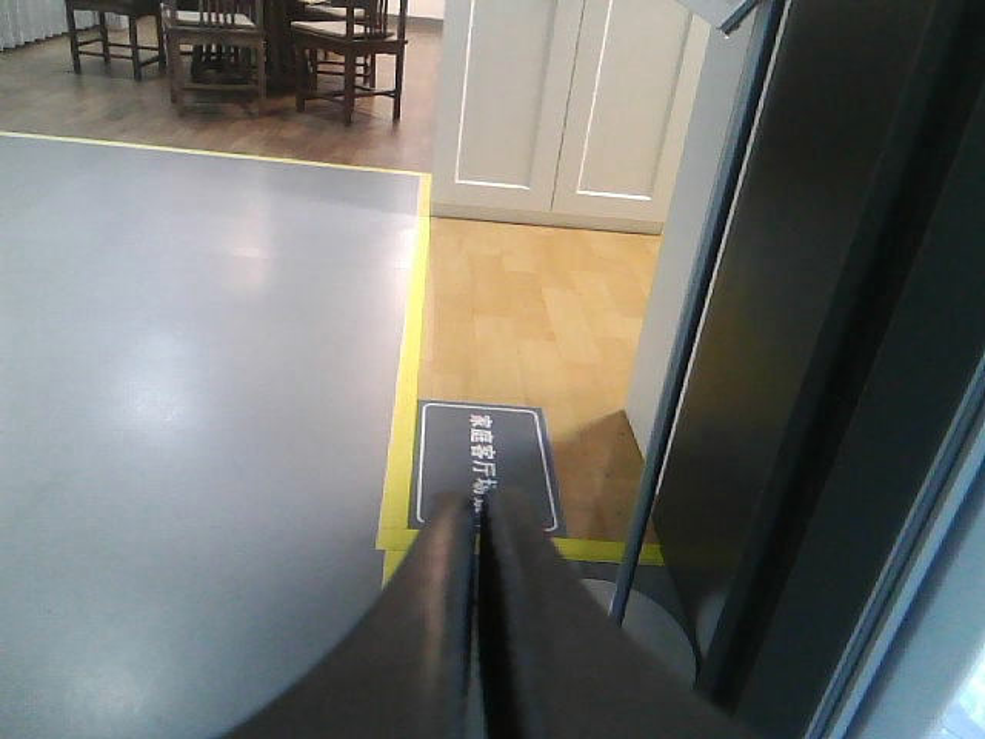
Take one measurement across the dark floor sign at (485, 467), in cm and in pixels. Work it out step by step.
Physical size ≈ 30.0 cm
Endpoints: (414, 463), (552, 471)
Size in the image = √((552 - 414)² + (471 - 463)²) = 138 px
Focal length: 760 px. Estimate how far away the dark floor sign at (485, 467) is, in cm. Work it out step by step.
Distance = focal length · physical size / size in the image = 760 · 30.0 / 138 = 165.2 cm
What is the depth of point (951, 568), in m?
0.337
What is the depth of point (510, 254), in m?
2.712
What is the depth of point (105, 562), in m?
1.324
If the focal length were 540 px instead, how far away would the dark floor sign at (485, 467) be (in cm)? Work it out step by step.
Distance = focal length · physical size / size in the image = 540 · 30.0 / 138 = 117.4 cm
